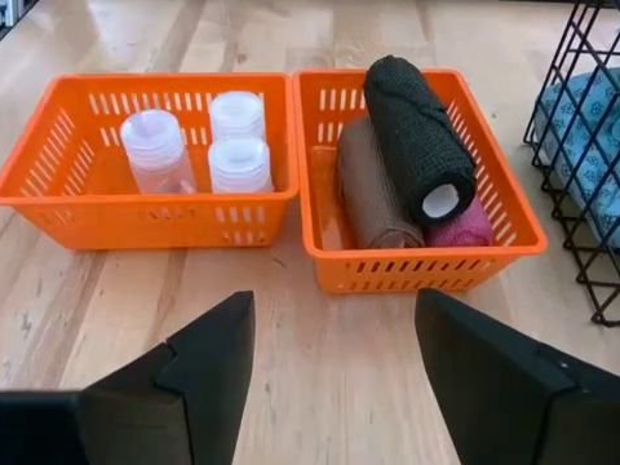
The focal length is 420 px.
Which half of the photo would a careless crop have to discard to lose the black oblong roll, left or right?
Answer: right
If the camera swivels sideways, in which direction, right or left, is the black oblong roll lost before it is ever centred?
Answer: left
